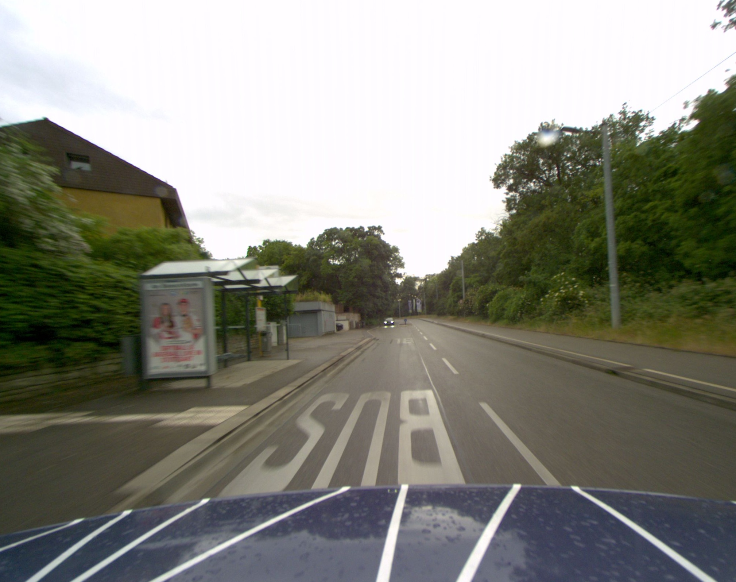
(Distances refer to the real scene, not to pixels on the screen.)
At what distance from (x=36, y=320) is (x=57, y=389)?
156 centimetres

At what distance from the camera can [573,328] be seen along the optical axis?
48.6 feet

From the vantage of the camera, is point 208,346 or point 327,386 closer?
point 208,346

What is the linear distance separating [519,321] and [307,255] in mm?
42625

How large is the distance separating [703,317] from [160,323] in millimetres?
15167

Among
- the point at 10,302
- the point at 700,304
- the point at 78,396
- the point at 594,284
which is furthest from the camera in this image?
the point at 594,284

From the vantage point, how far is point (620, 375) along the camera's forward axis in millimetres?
6777

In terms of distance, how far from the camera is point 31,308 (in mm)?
7096

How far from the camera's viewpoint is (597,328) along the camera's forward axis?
13447 mm

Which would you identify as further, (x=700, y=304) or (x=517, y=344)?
(x=517, y=344)

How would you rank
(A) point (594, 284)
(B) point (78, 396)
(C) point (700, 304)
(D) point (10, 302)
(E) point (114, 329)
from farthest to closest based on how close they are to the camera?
(A) point (594, 284), (C) point (700, 304), (E) point (114, 329), (B) point (78, 396), (D) point (10, 302)

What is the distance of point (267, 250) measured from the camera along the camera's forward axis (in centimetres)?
6657

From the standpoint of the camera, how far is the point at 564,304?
16.7 meters

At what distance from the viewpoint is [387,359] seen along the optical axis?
12400 mm

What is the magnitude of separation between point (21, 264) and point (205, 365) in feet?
12.6

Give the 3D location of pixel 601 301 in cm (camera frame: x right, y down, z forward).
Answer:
(1180, 52, 1542)

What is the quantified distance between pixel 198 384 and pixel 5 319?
324 centimetres

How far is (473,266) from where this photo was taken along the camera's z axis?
57948mm

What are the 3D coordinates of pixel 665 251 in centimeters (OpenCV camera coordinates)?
(1580, -214, 1607)

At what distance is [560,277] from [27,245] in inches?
945

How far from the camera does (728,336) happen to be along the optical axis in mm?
7496

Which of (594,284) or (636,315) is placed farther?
(594,284)

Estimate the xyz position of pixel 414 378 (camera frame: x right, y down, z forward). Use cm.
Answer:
(128, 234, 865)
